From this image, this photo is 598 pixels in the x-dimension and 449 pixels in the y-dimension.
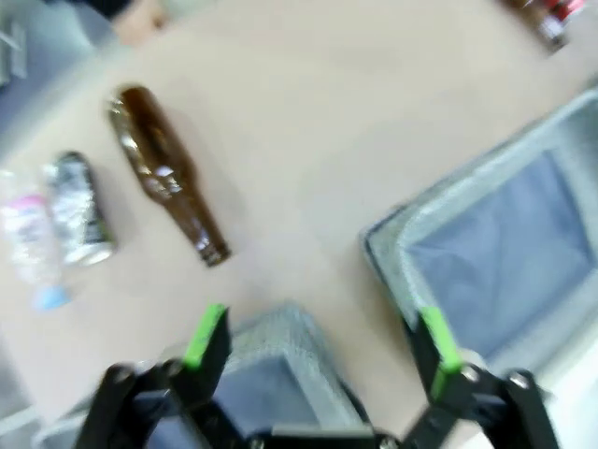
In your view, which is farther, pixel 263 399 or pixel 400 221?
pixel 263 399

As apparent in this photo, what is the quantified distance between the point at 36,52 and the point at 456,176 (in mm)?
2178

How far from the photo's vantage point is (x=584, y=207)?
287 mm

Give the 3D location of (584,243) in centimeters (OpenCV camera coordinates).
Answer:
(33.0, 1.6, 29.3)

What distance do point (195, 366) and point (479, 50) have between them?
0.41 meters

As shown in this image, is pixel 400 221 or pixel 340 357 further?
pixel 340 357

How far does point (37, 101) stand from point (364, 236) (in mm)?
1843

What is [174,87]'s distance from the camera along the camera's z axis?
1.080ft

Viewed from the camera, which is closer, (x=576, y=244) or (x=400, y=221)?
(x=400, y=221)

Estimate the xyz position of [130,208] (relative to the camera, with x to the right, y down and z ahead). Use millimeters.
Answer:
(-175, -22, 322)

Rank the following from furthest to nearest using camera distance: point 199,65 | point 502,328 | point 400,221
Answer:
point 199,65, point 502,328, point 400,221

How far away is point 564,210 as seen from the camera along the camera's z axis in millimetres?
296

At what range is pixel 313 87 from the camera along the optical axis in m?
0.32

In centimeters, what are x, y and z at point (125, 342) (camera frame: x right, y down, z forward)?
(-18.4, 12.0, 31.4)

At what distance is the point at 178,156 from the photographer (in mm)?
283

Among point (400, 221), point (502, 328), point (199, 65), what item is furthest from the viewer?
point (199, 65)

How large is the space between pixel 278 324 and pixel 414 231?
0.14m

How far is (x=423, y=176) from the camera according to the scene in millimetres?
312

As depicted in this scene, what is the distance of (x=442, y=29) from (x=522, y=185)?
0.654 ft

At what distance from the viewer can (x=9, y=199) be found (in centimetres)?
28.2

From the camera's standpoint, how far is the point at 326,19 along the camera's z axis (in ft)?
1.07

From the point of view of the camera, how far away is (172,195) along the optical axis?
0.28m

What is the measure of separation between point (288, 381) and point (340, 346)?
6.0 cm
